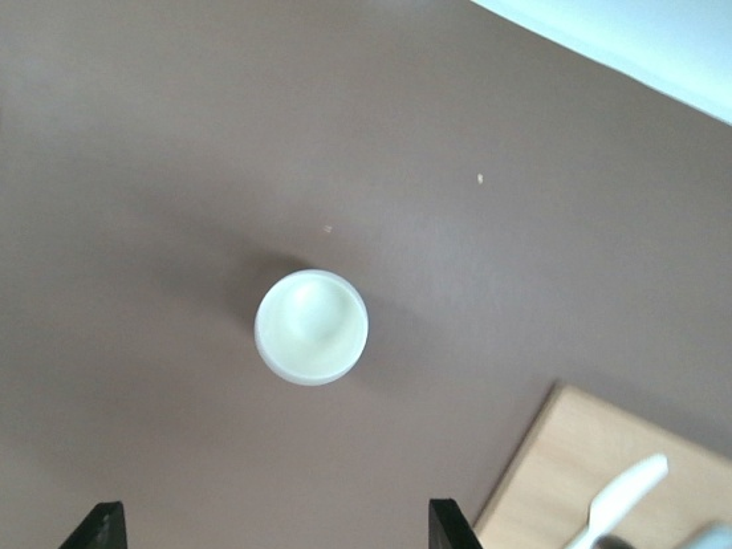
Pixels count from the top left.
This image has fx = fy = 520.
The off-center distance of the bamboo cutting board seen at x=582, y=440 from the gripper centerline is 23.8 centimeters to the right.
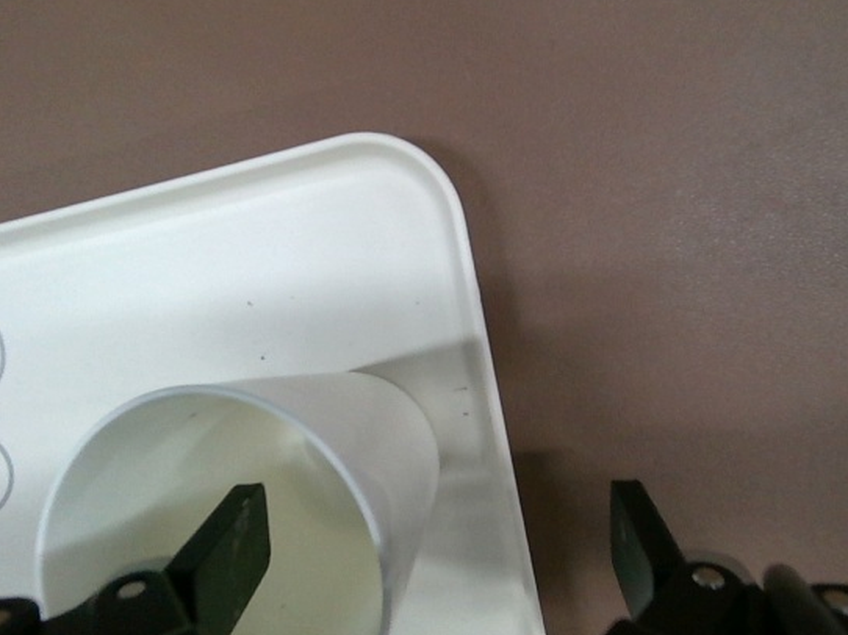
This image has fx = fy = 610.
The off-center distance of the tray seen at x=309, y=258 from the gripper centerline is 4.6 centimeters to the left.
